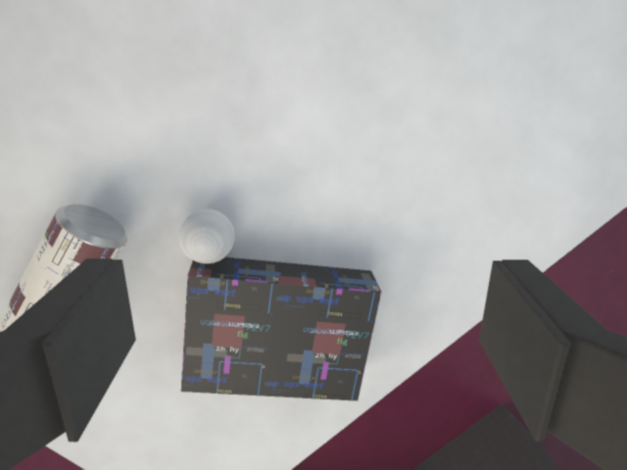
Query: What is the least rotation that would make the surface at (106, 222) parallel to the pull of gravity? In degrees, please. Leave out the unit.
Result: 0
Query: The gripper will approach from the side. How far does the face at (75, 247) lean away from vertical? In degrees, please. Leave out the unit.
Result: 90
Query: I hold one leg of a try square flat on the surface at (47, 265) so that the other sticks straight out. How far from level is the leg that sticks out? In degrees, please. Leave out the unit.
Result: 66
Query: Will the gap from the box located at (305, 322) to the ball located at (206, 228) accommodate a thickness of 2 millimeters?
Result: Yep.
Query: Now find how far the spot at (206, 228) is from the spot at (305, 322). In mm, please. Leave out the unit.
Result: 111
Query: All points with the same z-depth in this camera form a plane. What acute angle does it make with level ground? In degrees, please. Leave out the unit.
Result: 22
